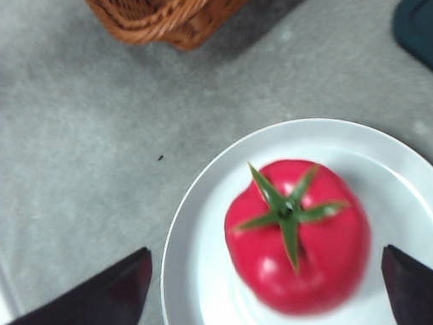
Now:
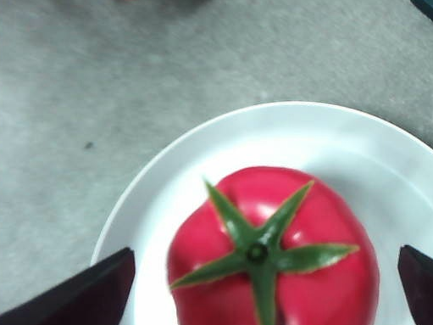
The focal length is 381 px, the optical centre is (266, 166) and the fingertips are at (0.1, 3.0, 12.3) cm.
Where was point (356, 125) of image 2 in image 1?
[356, 134]
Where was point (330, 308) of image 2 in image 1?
[334, 245]
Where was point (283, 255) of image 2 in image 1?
[302, 213]
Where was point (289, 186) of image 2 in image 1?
[305, 169]
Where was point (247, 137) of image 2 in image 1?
[277, 144]
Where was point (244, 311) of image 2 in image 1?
[277, 248]
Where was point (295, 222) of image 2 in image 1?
[309, 192]
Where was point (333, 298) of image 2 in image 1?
[335, 239]
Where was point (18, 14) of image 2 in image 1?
[105, 63]
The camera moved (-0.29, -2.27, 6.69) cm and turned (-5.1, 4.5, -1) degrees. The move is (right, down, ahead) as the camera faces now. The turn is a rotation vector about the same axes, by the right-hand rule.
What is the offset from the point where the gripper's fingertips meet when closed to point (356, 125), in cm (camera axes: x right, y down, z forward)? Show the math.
Same point in image 1: (356, 134)
Lens distortion: small
Without the rotation = (356, 134) rotated by (5.1, -4.5, 1) degrees = (327, 102)
Parallax in x = 327 - 356 = -29 px
Pixels from centre = 327 - 266 = 61 px
Depth = (focal length * move right - pixels from centre * move ahead) / parallax = (381 * (-0.29) - 61 * 6.69) / (-29) = (-110.49 - 408.09) / (-29) = -518.58 / (-29) = 17.9 cm
Right of the camera = (x - centre x) * depth / focal length = (356 - 266) * 17.9 / 381 = 4.2 cm
Down from the camera = (y - centre y) * depth / focal length = (125 - 166) * 17.9 / 381 = -1.9 cm
Offset = (right, down, depth) - fingertips = (4.2, -1.9, 17.9) - (0.1, 3.0, 12.3) = (4.1, -4.9, 5.6) cm
If I closed now, would that point be between the fingertips? no
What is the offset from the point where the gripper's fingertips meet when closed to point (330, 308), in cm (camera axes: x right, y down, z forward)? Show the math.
Same point in image 1: (334, 245)
Lens distortion: small
Without the rotation = (334, 245) rotated by (5.1, -4.5, 1) degrees = (302, 210)
Parallax in y = 210 - 308 = -98 px
Pixels from centre = 210 - 166 = 44 px
Depth = (focal length * move down - pixels from centre * move ahead) / parallax = (381 * (-2.27) - 44 * 6.69) / (-98) = (-864.87 - 294.36) / (-98) = -1159.23 / (-98) = 11.8 cm
Right of the camera = (x - centre x) * depth / focal length = (330 - 266) * 11.8 / 381 = 2.0 cm
Down from the camera = (y - centre y) * depth / focal length = (308 - 166) * 11.8 / 381 = 4.4 cm
Offset = (right, down, depth) - fingertips = (2.0, 4.4, 11.8) - (0.1, 3.0, 12.3) = (1.9, 1.4, -0.5) cm
If I closed now, would that point be between the fingertips? maybe
